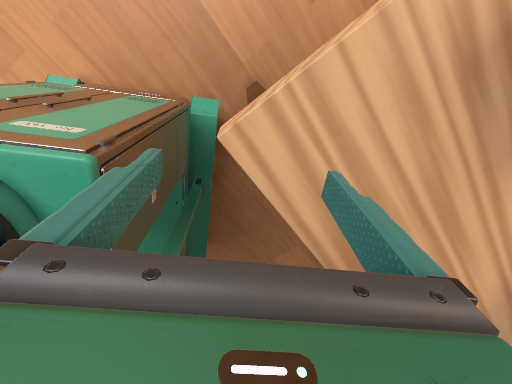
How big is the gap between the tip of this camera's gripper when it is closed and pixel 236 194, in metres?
0.935

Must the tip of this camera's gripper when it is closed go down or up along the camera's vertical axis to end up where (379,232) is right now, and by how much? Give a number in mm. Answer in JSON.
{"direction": "down", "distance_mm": 34}

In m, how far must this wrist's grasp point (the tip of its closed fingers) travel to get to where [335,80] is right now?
0.131

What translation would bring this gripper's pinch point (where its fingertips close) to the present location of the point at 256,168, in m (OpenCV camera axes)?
(0.008, -0.012, 0.076)

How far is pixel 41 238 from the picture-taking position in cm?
9.0

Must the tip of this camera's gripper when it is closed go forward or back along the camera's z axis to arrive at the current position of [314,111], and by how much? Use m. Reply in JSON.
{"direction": "forward", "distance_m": 0.053}

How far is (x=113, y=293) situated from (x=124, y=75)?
3.465 ft

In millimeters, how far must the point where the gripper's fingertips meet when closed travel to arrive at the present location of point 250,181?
909

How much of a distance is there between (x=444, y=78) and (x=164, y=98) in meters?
0.710

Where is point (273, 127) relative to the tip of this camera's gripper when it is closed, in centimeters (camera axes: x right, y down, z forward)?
(2.6, -5.2, 5.8)

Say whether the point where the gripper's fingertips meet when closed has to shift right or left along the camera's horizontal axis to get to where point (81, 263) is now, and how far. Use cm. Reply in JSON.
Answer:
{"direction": "left", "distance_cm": 3.8}

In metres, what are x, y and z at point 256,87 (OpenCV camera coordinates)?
(0.001, -0.286, 0.714)

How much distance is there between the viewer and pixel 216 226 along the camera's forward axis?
1206mm

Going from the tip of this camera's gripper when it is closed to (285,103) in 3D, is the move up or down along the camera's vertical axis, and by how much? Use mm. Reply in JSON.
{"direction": "up", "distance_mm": 73}

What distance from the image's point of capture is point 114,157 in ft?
1.037

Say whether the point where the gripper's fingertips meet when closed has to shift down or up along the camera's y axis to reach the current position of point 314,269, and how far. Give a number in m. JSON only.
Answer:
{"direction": "down", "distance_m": 0.038}

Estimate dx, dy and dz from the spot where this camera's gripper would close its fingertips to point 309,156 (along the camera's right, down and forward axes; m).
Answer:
(0.065, -0.024, 0.073)

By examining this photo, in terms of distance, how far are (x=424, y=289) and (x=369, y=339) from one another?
0.106 feet

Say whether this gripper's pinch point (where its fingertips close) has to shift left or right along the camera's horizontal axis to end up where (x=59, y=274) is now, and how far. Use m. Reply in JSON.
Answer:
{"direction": "left", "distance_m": 0.041}

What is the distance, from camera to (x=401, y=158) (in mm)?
286
